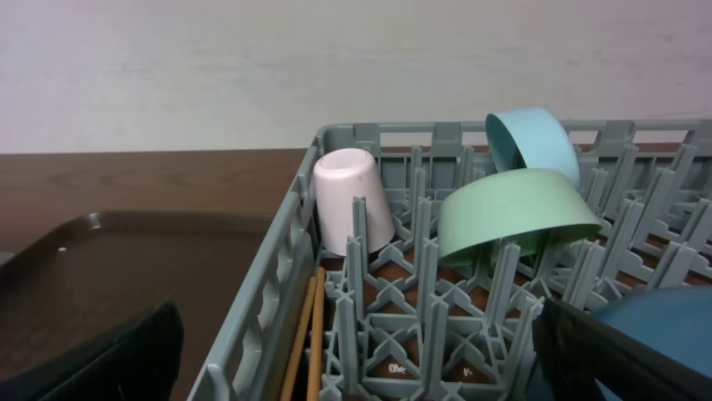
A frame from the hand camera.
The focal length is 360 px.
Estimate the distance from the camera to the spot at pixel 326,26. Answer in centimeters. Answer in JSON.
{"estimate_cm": 52.1}

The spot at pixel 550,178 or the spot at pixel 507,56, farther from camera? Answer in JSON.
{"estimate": "spot at pixel 507,56"}

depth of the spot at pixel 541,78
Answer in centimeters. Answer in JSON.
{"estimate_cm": 53.7}

